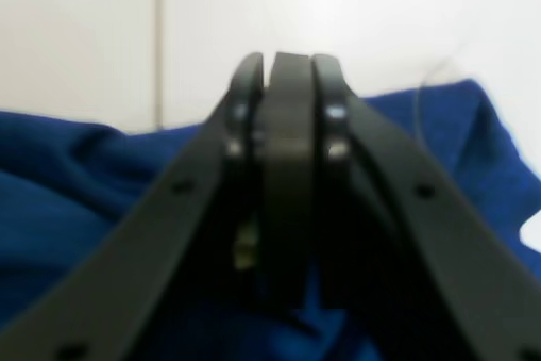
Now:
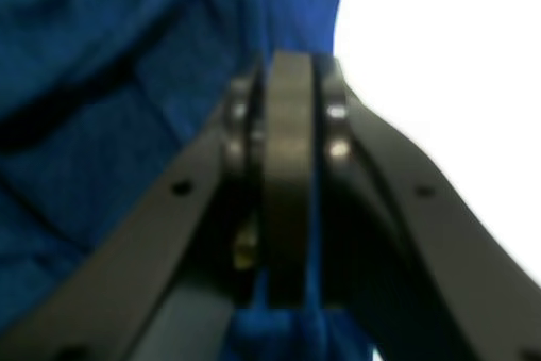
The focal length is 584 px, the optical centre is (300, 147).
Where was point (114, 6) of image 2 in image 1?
hidden
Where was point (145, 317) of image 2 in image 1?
on the gripper
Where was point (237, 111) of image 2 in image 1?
on the gripper
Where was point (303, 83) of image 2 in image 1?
on the gripper
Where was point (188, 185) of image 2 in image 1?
on the gripper
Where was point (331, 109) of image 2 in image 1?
on the gripper
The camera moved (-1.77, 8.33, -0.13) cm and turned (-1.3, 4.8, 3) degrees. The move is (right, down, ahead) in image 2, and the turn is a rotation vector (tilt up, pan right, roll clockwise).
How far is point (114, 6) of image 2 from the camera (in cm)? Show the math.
Same point in image 1: hidden, so can't triangulate
Depth ≈ 13.9 cm
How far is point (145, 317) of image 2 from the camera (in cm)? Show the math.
Same point in image 1: it moves with the camera, so can't triangulate
Depth ≈ 6.1 cm
